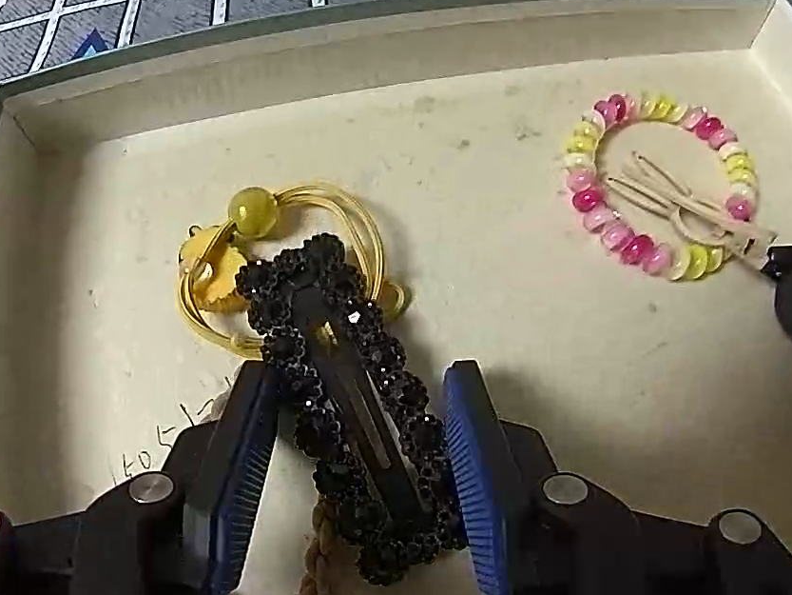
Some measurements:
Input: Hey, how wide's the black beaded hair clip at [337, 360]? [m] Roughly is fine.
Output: 0.03 m
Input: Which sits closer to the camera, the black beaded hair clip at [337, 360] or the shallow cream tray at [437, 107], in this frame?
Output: The black beaded hair clip
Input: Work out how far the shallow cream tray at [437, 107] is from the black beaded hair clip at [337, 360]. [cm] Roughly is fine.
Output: 9 cm
